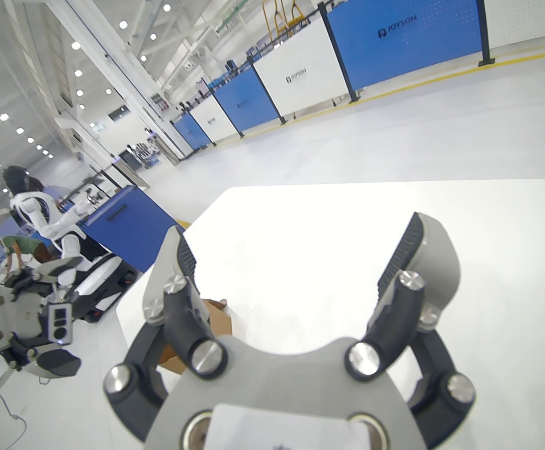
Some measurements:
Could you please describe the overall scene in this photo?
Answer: A grey and black two-fingered gripper is held open over a white tabletop in a large, bright industrial hall. Blue and white barrier panels run across the background. On the left there is a black and white humanoid robot near a blue cabinet or workstation, along with another robotic arm or gripper.
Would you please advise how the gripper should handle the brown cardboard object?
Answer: Grip it gently by its sides so that the cardboard isn't crushed.
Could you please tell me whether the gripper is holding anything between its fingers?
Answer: No, the space between its fingers is empty.
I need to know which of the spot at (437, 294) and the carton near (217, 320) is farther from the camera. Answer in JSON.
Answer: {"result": "carton near (217, 320)"}
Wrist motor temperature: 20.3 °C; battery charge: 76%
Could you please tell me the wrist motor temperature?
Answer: 20.3 °C
